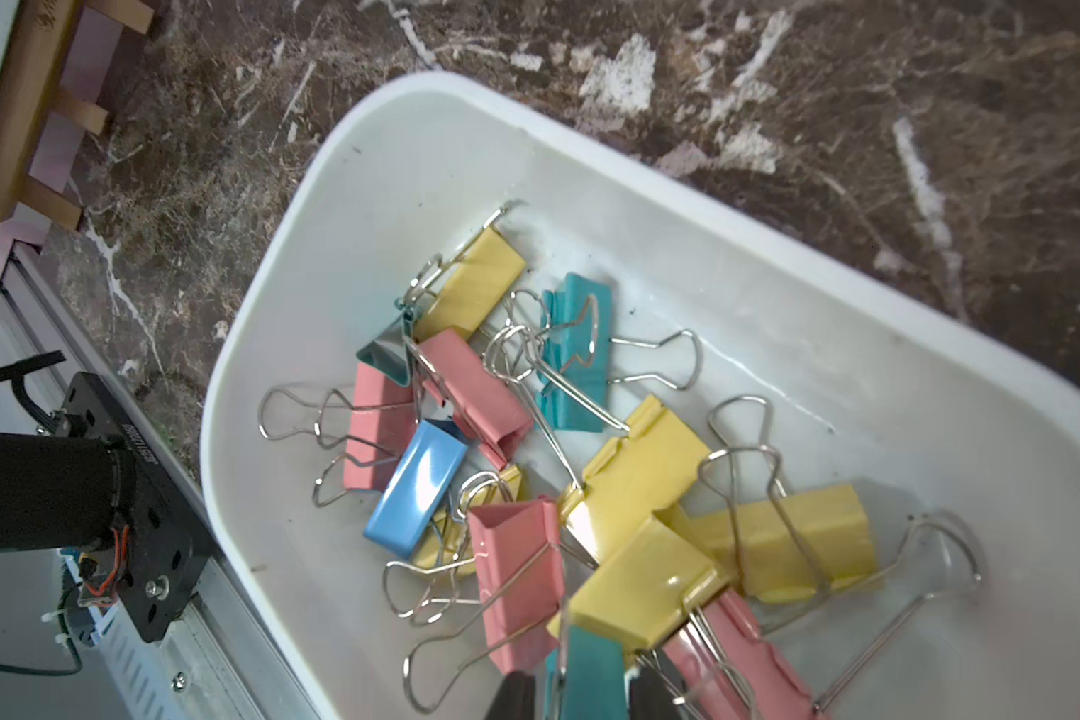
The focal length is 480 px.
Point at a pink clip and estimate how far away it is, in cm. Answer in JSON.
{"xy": [514, 529], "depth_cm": 14.3}
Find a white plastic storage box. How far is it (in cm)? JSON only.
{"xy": [1034, 718], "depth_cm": 9.1}
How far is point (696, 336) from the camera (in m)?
0.17
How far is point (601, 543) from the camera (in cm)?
15.2
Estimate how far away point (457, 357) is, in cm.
18.1
